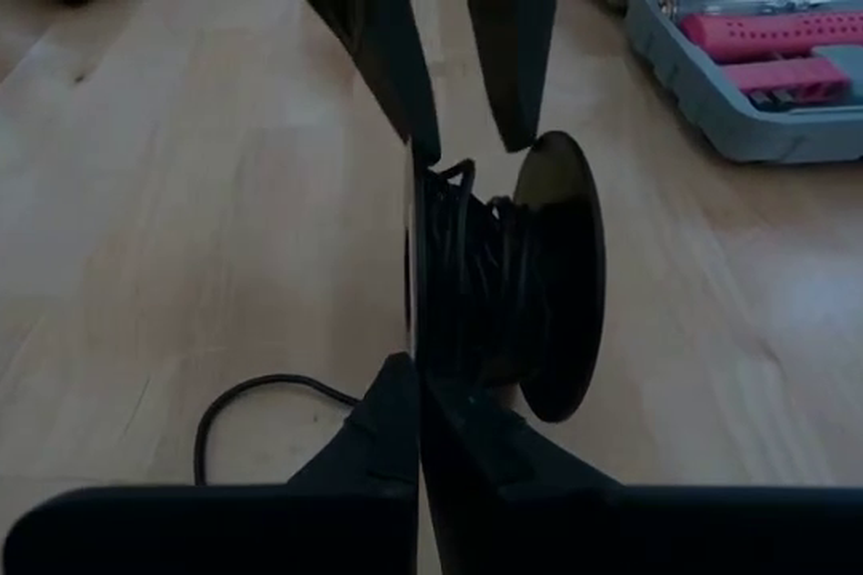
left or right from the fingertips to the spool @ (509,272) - Right.
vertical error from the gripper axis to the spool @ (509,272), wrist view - Up: 0.019 metres.
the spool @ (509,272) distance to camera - 0.113 metres.
